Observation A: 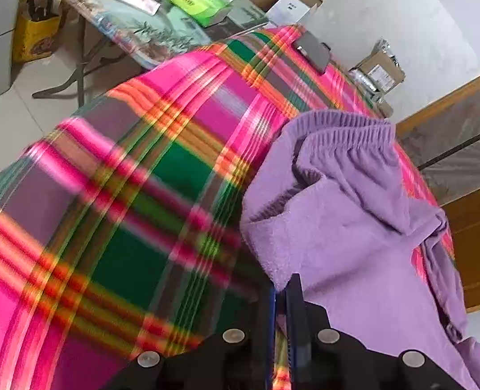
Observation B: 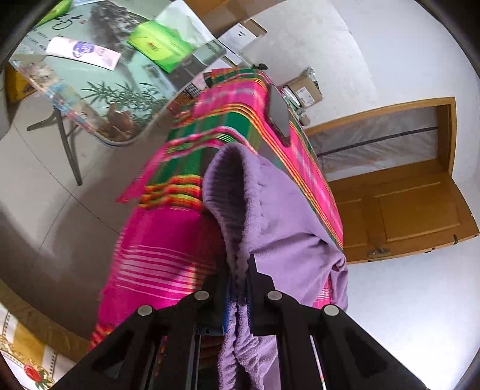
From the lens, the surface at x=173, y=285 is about 10.9 cm away.
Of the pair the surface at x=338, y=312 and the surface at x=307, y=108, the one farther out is the surface at x=307, y=108.
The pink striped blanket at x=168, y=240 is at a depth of 11.9 cm.
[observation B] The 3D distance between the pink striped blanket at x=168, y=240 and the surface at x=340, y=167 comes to 205.7 cm.
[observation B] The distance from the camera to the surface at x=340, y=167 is 174.1 cm.
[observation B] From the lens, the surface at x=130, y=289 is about 10.2 cm away.
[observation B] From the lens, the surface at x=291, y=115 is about 39.8 cm away.
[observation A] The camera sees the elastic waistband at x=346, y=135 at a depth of 24.6 cm.
